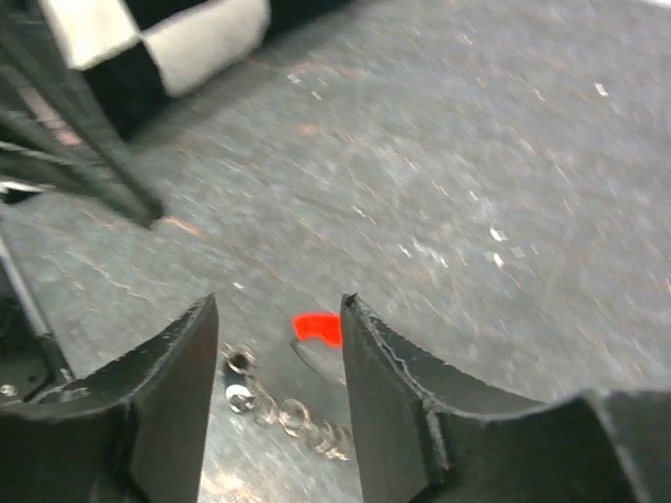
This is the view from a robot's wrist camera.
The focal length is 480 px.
[INFO] pixel (113, 283) / the black-and-white checkered cushion at (183, 32) distance (metres): 0.27
[INFO] depth at the black-and-white checkered cushion at (183, 32) (metres): 0.48
[INFO] which farther pixel (87, 152) or pixel (421, 110): pixel (421, 110)
